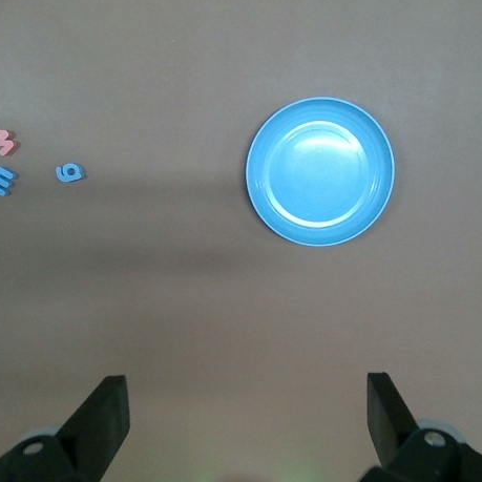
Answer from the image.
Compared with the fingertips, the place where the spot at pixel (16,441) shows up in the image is lower.
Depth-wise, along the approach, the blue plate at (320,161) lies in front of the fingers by 40.5 centimetres.
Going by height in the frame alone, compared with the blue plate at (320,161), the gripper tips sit lower.
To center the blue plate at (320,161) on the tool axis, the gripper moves 7.7 centimetres right and 11.0 centimetres up.
